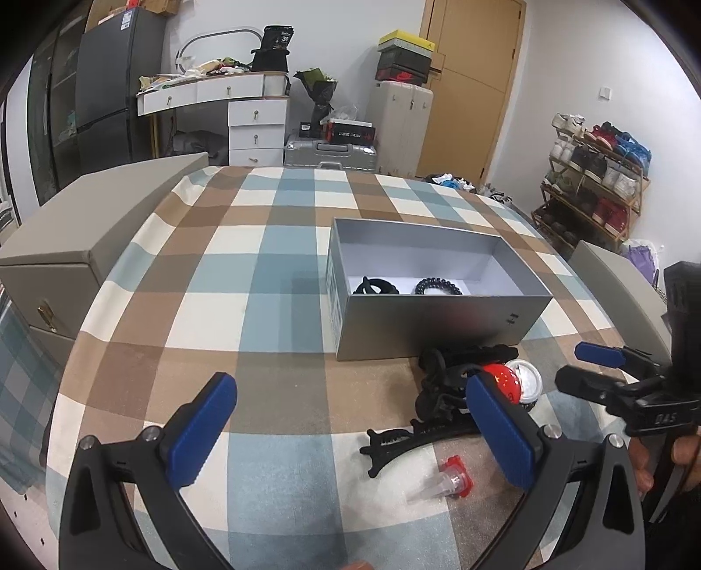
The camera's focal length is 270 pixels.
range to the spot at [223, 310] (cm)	21.1
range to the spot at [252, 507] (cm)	10.9
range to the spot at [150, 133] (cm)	115.1
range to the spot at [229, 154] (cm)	132.8
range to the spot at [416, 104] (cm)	122.5
